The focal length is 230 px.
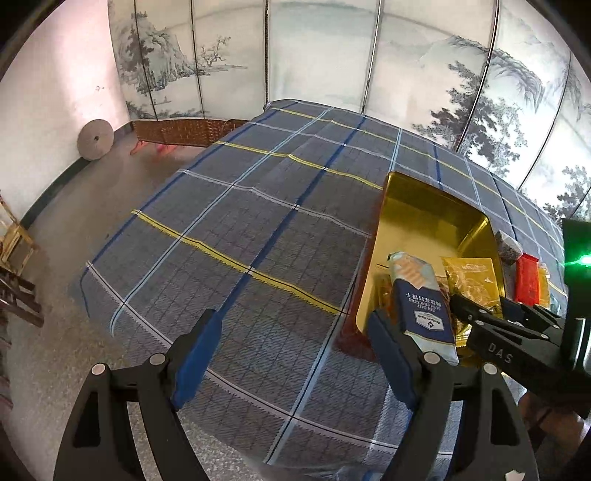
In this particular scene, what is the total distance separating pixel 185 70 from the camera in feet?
3.118

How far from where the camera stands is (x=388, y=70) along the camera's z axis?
0.700 metres

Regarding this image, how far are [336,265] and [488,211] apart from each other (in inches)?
14.88

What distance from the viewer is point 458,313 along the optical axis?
16.1 centimetres

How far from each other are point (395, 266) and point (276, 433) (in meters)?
0.184

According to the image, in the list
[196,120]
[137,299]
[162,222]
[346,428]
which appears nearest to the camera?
[346,428]

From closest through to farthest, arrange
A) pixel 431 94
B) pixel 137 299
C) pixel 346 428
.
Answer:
pixel 346 428 < pixel 137 299 < pixel 431 94

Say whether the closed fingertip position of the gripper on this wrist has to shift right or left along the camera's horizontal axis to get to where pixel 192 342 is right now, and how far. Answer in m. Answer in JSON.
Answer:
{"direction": "left", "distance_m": 0.041}

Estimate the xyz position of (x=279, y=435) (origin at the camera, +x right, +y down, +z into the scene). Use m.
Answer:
(-0.012, 0.147, 0.138)

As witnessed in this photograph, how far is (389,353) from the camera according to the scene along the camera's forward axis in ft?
0.270

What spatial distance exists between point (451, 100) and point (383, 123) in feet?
1.768

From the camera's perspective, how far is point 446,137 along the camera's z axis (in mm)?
786

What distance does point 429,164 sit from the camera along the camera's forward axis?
40.6cm

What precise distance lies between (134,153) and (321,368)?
91.99 inches

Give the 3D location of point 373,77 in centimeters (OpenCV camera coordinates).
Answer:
(35.4, -77.9, 75.9)

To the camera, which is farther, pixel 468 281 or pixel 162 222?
pixel 162 222

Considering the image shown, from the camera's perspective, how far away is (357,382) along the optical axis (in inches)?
6.72

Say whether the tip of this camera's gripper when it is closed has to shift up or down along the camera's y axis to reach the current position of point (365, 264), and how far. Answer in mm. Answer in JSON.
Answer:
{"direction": "up", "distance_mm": 23}

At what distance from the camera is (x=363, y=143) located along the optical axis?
0.427m

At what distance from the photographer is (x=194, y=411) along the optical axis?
14.4 centimetres

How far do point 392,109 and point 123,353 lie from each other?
1.199 metres

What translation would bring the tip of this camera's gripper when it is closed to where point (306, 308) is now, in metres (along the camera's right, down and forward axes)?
(0.012, 0.019, 0.082)

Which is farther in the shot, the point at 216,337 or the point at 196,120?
the point at 196,120

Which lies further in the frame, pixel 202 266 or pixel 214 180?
pixel 214 180

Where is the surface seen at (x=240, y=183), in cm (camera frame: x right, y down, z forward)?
(-8.0, -10.0, 32.1)

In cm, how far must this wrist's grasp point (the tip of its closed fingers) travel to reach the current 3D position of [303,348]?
7.8

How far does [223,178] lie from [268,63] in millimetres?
951
